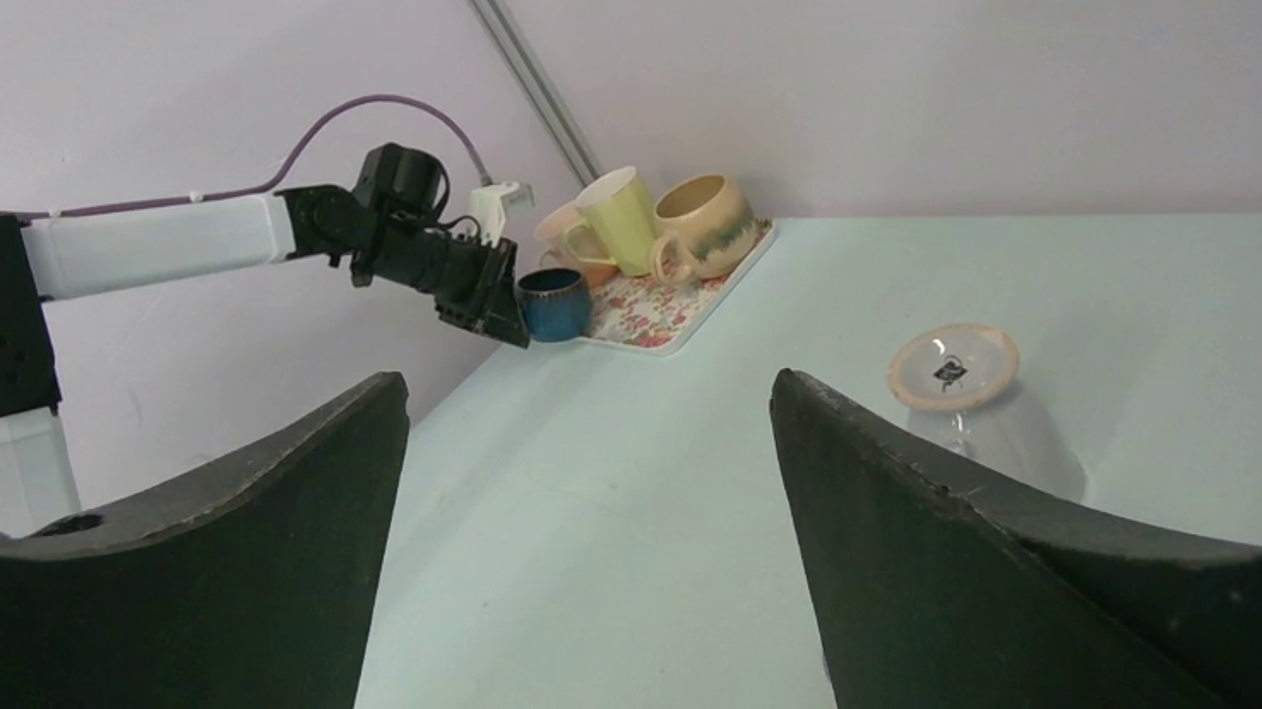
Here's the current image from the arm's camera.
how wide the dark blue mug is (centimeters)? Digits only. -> 7.5
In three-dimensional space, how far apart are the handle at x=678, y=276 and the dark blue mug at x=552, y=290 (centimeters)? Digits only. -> 14.6
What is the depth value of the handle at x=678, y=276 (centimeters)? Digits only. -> 79.4
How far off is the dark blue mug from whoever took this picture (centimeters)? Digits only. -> 83.9
